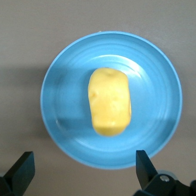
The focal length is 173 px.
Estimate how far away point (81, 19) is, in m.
0.245
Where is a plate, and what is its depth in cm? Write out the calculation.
Pixel: (60, 114)
Opposite edges: (40, 100), (182, 100)
Size in pixels = 182 − 40 = 142 px
Real size ≈ 19.6 cm
Distance from the camera = focal length × real size ÷ size in pixels = 173 × 19.6 ÷ 142 = 23.9 cm
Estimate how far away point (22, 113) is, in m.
0.271
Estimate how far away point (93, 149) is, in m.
0.265
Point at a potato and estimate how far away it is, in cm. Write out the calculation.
Pixel: (110, 100)
Opposite edges: (105, 68), (113, 136)
Size in pixels = √((113 − 105)² + (136 − 68)²) = 68 px
Real size ≈ 8.9 cm
Distance from the camera = focal length × real size ÷ size in pixels = 173 × 8.9 ÷ 68 = 22.6 cm
